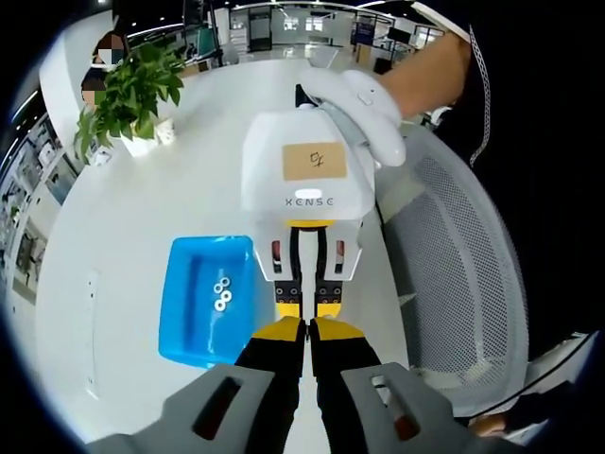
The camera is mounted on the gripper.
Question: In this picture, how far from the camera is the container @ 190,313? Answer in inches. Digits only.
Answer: 9.1

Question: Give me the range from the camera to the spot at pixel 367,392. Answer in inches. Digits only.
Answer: 1.7

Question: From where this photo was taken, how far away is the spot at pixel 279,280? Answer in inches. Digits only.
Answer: 6.3

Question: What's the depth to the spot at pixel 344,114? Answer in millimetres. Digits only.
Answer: 77

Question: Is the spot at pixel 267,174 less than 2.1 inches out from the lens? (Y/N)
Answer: N.

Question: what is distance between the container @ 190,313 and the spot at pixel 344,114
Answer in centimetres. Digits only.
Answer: 29.5

